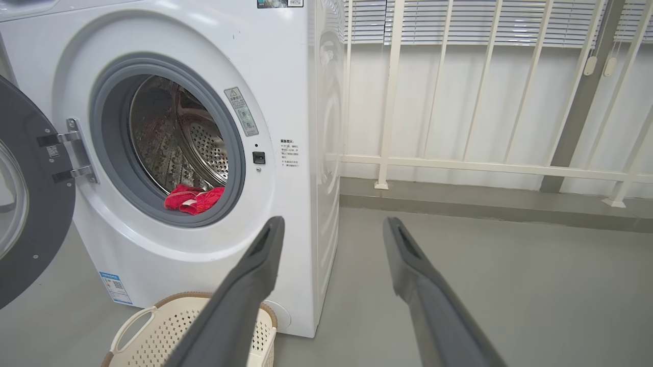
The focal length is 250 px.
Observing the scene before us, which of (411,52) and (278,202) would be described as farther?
(411,52)

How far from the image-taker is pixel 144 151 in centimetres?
72.7

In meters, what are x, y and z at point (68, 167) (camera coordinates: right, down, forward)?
(-0.534, -0.077, 0.494)

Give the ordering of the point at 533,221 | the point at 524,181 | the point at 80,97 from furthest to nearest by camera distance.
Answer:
the point at 524,181 > the point at 533,221 > the point at 80,97

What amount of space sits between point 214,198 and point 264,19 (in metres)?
0.368

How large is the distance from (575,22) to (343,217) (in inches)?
51.48

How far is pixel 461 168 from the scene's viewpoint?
131.0 centimetres

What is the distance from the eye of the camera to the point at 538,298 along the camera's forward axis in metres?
0.771

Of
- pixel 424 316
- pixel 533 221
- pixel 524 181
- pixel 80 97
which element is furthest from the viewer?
pixel 524 181

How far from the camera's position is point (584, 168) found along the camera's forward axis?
119.7 cm

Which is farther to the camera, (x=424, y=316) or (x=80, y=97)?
(x=80, y=97)

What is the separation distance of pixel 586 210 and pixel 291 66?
157.5cm

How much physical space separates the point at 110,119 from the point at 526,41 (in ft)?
5.069

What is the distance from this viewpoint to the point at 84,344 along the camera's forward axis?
615 mm

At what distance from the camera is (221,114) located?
433 mm

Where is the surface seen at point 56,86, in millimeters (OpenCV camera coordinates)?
(-521, -228, 452)

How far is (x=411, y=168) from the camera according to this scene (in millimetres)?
1505

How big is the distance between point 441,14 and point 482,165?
75.4cm

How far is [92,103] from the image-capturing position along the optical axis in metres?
0.467

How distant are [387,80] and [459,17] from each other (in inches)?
16.09

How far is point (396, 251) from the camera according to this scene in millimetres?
89

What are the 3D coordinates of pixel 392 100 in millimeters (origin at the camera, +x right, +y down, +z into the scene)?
(322, -505, 1206)

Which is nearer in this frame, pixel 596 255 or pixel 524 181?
pixel 596 255
